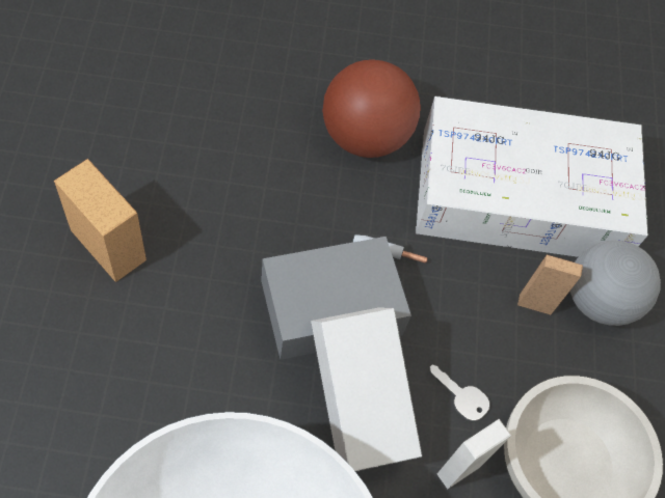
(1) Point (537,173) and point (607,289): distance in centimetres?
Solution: 9.5
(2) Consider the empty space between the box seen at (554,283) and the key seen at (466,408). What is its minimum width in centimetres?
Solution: 7.0
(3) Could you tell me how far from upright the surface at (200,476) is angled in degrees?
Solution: 34
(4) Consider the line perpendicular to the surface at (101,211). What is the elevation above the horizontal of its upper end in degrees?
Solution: 90
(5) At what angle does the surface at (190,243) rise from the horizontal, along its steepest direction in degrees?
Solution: 0
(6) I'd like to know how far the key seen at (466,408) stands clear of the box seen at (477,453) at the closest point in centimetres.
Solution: 2.1
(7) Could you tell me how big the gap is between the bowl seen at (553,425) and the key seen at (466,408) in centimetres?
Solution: 1.9
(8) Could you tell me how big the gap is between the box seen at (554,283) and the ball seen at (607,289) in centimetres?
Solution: 0.5
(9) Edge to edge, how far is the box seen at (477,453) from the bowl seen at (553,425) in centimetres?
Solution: 1.0
